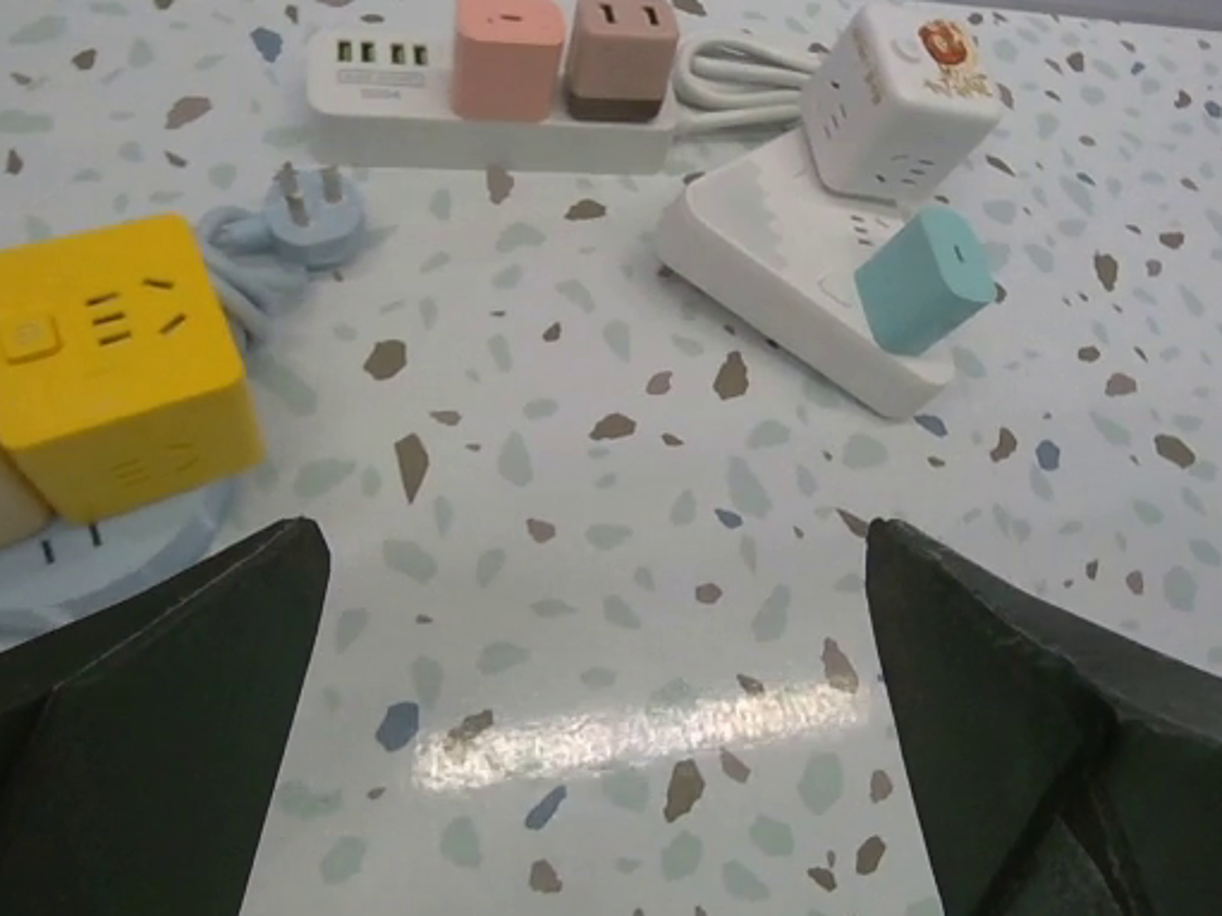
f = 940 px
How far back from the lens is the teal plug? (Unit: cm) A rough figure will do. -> 35 centimeters.
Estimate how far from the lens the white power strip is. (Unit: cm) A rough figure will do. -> 37 centimeters.
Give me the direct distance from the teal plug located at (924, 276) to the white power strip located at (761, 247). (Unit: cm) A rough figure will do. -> 6 centimeters.
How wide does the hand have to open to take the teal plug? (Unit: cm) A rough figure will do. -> 5 centimeters.
